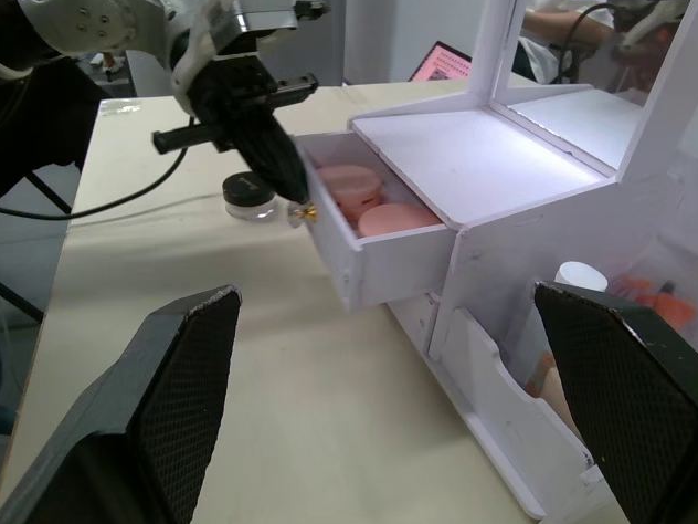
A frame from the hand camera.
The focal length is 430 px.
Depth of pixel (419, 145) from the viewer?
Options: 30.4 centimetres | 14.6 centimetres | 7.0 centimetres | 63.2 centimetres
30.4 centimetres
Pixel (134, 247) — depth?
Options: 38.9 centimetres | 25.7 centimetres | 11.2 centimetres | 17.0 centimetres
38.9 centimetres
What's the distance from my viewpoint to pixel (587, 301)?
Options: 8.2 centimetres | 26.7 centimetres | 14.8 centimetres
8.2 centimetres
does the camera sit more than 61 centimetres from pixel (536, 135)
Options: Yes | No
No
